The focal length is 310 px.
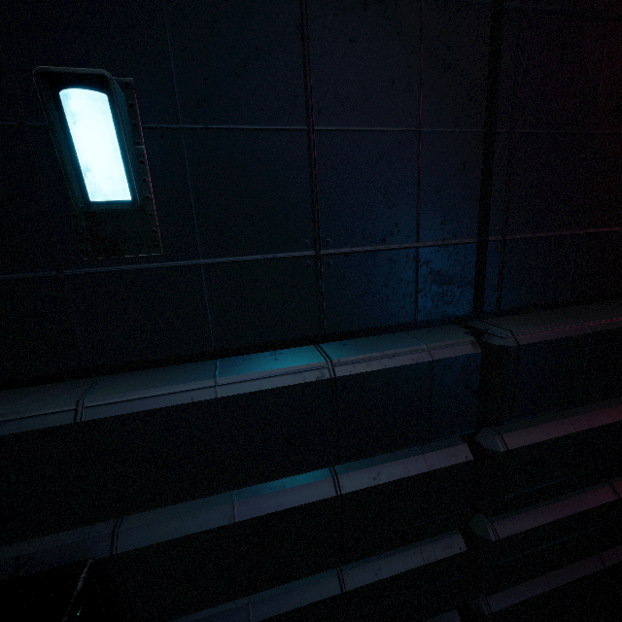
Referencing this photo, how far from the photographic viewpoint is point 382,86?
6.41 feet

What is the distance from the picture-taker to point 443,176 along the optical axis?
7.17 feet

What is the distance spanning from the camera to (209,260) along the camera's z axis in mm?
1926

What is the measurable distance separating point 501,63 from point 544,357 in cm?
217

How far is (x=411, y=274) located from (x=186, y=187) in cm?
161

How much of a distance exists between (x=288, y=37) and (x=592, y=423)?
12.9 ft

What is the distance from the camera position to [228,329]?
2047mm

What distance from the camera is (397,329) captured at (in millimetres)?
2607

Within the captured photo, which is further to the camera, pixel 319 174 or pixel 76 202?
pixel 319 174

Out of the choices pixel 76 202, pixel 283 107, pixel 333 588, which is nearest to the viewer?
pixel 76 202

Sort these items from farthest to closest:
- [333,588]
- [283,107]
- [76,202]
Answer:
[333,588], [283,107], [76,202]

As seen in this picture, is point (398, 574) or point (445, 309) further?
point (398, 574)

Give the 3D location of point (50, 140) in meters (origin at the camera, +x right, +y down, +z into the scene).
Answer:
(-1.35, -0.88, 1.61)

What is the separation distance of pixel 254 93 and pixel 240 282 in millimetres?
1093

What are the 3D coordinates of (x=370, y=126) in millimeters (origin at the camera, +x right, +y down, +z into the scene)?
(382, -1178, 1989)

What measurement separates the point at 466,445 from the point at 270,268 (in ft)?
7.16

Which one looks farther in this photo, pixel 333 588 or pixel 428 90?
pixel 333 588

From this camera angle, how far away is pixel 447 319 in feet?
8.89

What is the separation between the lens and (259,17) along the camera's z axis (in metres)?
1.72

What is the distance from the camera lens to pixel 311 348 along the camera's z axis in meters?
2.38

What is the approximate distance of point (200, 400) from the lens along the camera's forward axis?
188 centimetres

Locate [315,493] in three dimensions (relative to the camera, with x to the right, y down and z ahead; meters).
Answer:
(0.03, 1.34, 2.28)

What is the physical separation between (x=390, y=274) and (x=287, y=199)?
893mm
